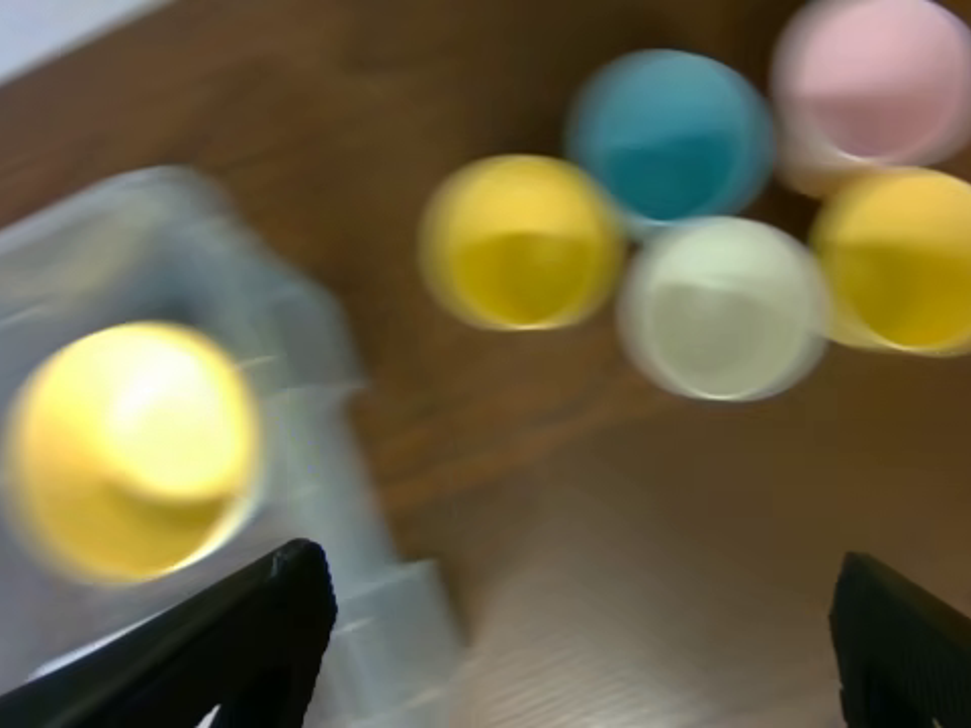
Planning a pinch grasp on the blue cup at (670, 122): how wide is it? 74 mm
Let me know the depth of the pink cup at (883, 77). 283 mm
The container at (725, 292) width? 84 mm
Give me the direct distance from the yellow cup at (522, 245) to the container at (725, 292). 94 mm
